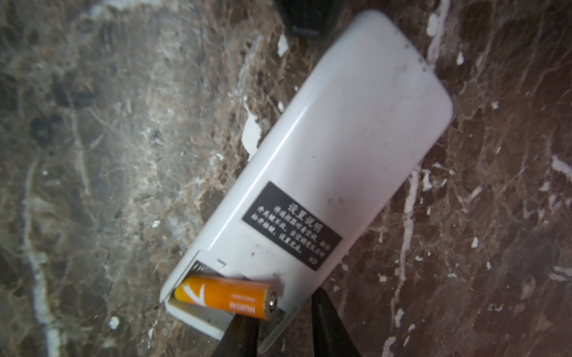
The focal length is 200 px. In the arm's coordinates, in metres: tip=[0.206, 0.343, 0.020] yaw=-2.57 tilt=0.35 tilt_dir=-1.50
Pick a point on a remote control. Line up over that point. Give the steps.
Remote control: at (340, 139)
Spot straight below the gripper: (281, 299)
Gap right in the image ≈ 0.019 m
Gap up in the image ≈ 0.069 m
Image right, in the arm's axes = (cos(yaw), sin(yaw)) = (cos(-2.57), sin(-2.57)) = (-0.841, -0.541)
Image up, in the arm's axes = (-sin(yaw), cos(yaw)) = (0.541, -0.841)
Move = gap right · image right + gap up · image up = 0.019 · (-0.841, -0.541) + 0.069 · (0.541, -0.841) = (0.021, -0.068) m
Goal = tip + move = (0.206, 0.343) + (0.021, -0.068) = (0.227, 0.275) m
Length of the move = √(0.021² + (-0.068)²) = 0.071 m
Lined up already (within 0.02 m)? 0.071 ≥ 0.02, so no
